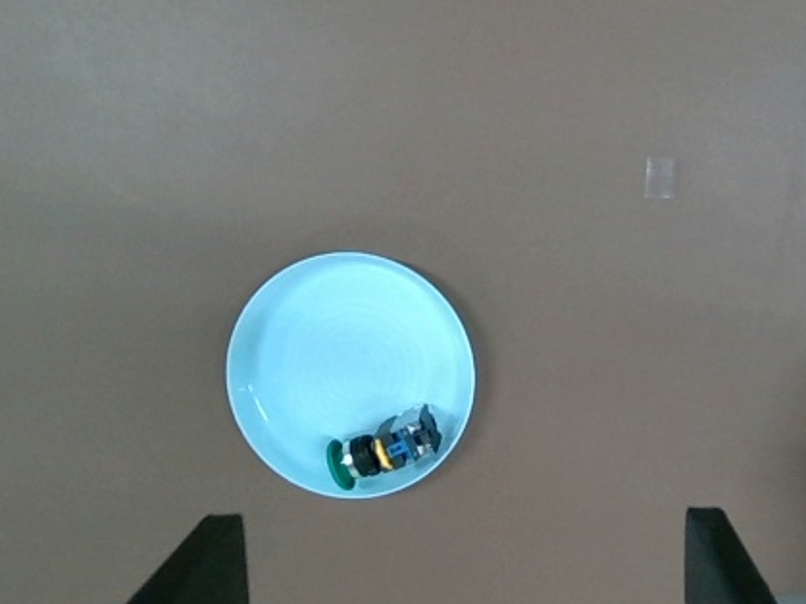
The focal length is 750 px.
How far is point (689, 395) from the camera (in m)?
0.556
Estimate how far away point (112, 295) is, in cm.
56.7
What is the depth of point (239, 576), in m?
0.145
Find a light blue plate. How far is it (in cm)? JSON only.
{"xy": [347, 341], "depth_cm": 56.0}
